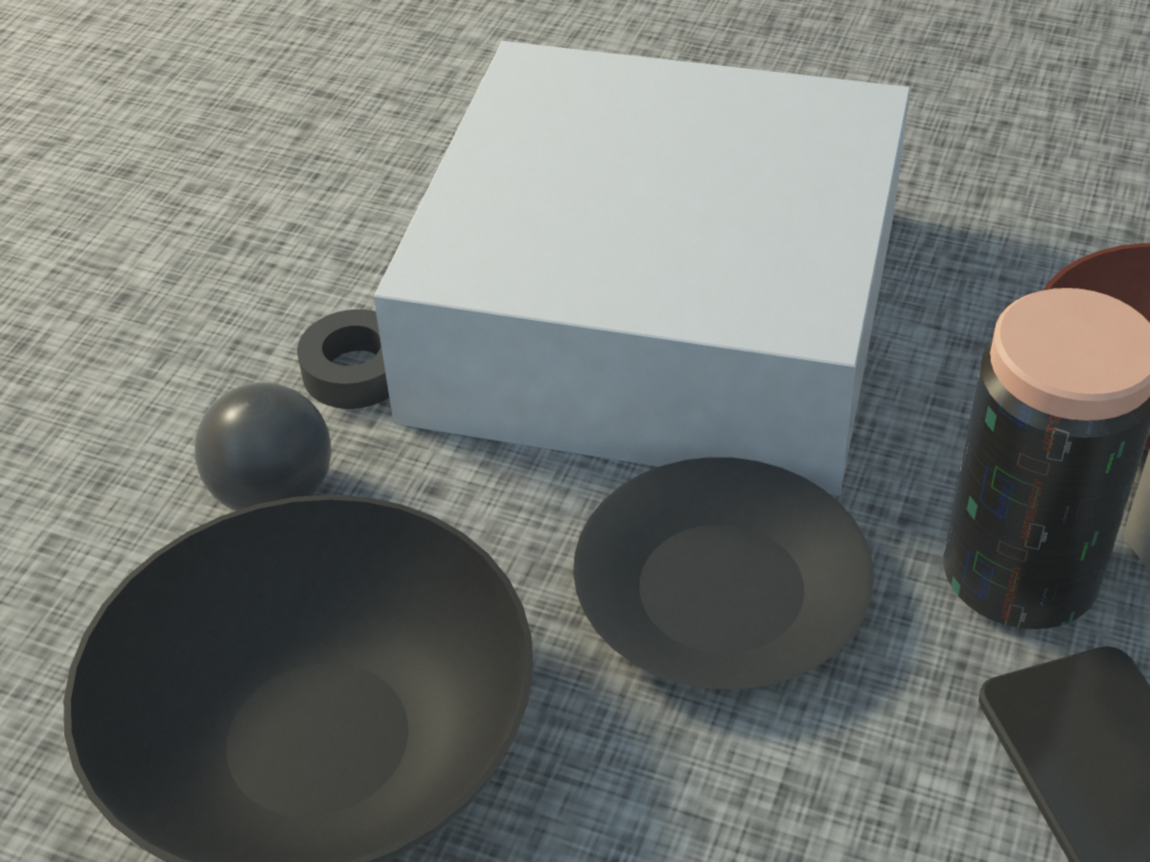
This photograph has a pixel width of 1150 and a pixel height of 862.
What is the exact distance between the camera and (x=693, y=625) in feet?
2.55

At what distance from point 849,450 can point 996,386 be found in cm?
16.9

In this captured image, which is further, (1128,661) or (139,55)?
(139,55)

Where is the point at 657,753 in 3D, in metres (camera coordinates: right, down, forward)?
(0.037, 0.142, 0.735)

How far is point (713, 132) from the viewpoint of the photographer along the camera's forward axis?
900 millimetres

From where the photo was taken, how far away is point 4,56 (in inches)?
44.86

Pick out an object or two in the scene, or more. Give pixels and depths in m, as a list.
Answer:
- jar (1049, 457): 0.688 m

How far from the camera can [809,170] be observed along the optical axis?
0.87 meters

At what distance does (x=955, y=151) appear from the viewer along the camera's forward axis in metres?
1.03

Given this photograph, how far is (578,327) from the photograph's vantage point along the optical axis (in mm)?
797

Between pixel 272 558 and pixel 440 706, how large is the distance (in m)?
0.11

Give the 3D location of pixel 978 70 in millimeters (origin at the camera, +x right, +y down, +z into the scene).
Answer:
(264, -236, 1091)

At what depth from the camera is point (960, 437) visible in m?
0.86

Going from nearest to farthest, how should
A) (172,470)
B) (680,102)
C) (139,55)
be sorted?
1. (172,470)
2. (680,102)
3. (139,55)

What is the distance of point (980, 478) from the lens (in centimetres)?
72.6

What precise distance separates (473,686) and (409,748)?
0.128 feet

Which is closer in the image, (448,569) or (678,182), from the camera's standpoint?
(448,569)

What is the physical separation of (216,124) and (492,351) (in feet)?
1.16
